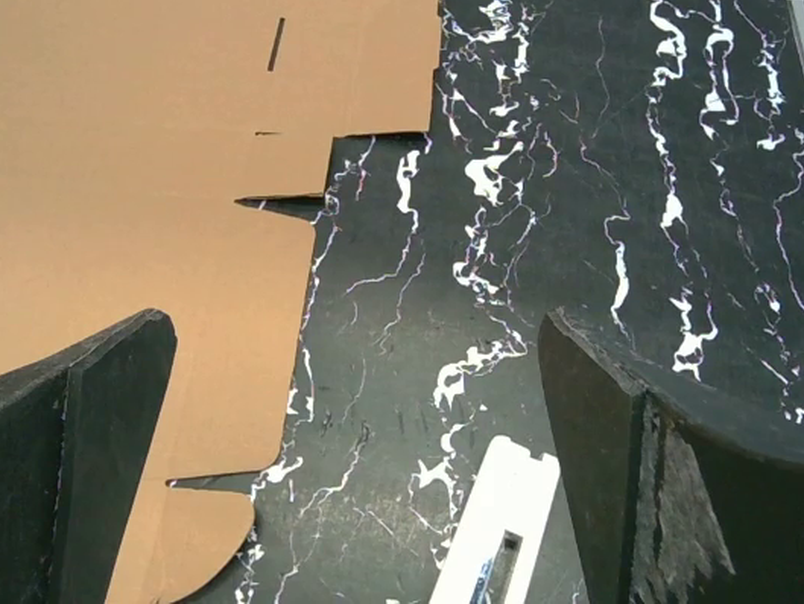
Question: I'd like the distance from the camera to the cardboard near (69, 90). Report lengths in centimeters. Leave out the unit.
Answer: 49.0

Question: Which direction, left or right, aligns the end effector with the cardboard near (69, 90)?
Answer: left

